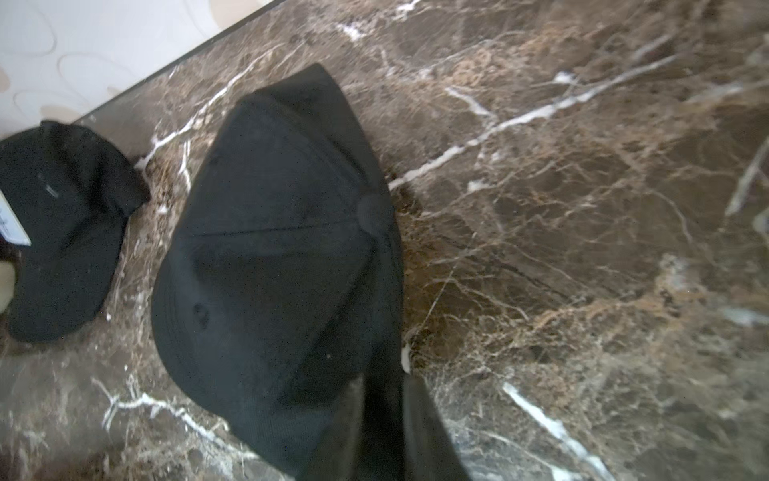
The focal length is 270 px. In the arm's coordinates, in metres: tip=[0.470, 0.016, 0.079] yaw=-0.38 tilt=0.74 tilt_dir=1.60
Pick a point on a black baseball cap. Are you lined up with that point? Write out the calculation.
Black baseball cap: pixel (73, 189)
Going straight down, the gripper lands at: (423, 356)
Gap right in the picture ≈ -0.308 m
Gap up in the picture ≈ 0.119 m
Picture right, in the arm's axes = (cos(yaw), sin(yaw)) = (cos(-0.38), sin(-0.38)) = (0.929, -0.371)
Picture up, in the arm's axes = (-sin(yaw), cos(yaw)) = (0.371, 0.929)
Move = gap right × picture right + gap up × picture up = -0.308 × (0.929, -0.371) + 0.119 × (0.371, 0.929) = (-0.242, 0.225) m
Goal = tip + move = (0.470, 0.016) + (-0.242, 0.225) = (0.228, 0.241) m
Length of the move = √((-0.242)² + 0.225²) = 0.330 m
Lined up (within 0.02 m)? 0.330 ≥ 0.02, so no
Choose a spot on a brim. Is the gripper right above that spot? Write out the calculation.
Brim: pixel (73, 301)
Going straight down, the gripper lands at: (423, 356)
Gap right in the picture ≈ -0.347 m
Gap up in the picture ≈ 0.026 m
Picture right, in the arm's axes = (cos(yaw), sin(yaw)) = (cos(-0.38), sin(-0.38)) = (0.929, -0.371)
Picture up, in the arm's axes = (-sin(yaw), cos(yaw)) = (0.371, 0.929)
Move = gap right × picture right + gap up × picture up = -0.347 × (0.929, -0.371) + 0.026 × (0.371, 0.929) = (-0.313, 0.153) m
Goal = tip + move = (0.470, 0.016) + (-0.313, 0.153) = (0.157, 0.169) m
Length of the move = √((-0.313)² + 0.153²) = 0.348 m
Lined up (within 0.02 m)? 0.348 ≥ 0.02, so no
